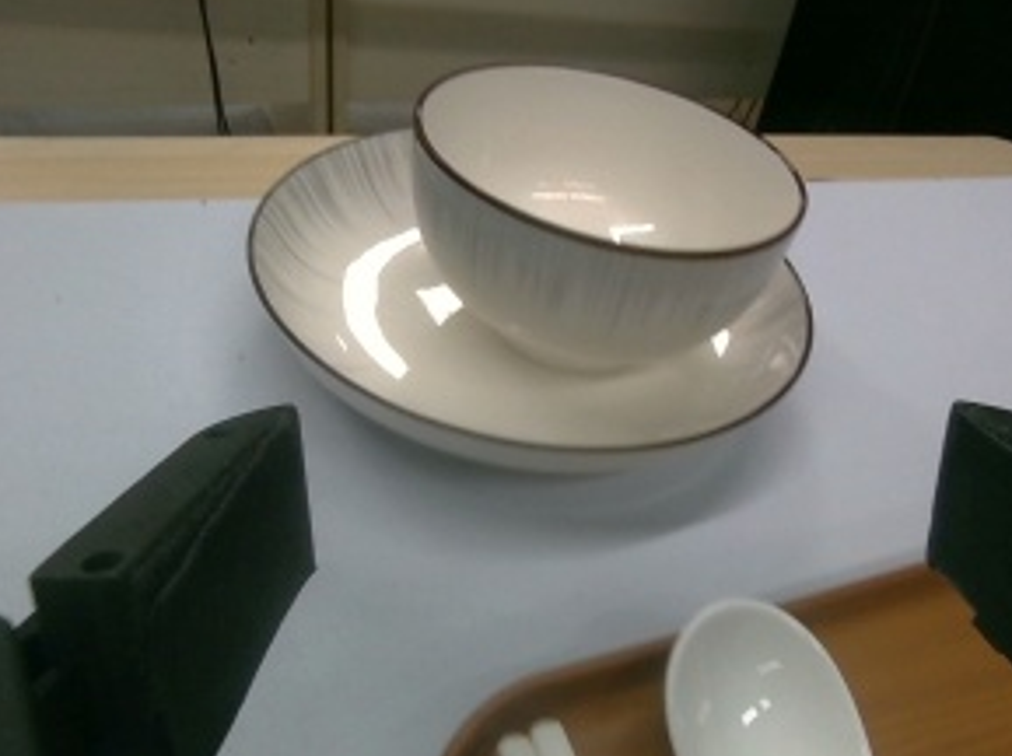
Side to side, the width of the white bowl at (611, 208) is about 10.5 cm.
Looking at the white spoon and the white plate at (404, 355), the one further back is the white plate.
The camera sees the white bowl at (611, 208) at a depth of 26.5 cm.
